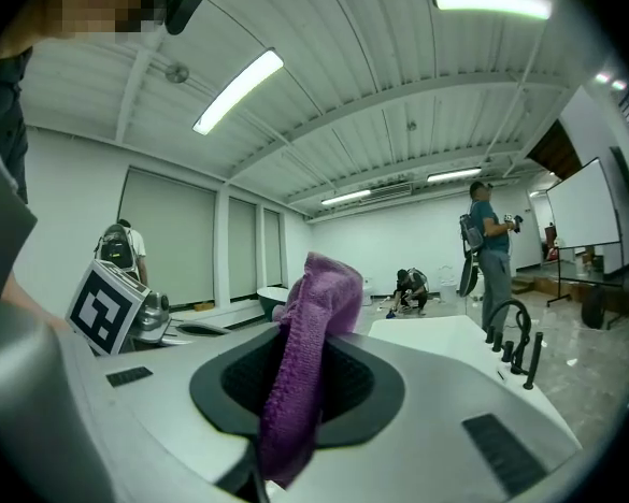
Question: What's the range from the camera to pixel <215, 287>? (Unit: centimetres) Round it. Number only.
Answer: 253

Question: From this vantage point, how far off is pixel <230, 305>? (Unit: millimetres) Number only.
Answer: 2674

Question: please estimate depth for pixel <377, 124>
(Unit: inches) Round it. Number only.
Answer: 72

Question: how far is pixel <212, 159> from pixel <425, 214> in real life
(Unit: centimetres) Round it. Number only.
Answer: 488

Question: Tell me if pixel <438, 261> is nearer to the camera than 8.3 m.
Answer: yes

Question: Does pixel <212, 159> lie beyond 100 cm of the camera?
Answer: yes

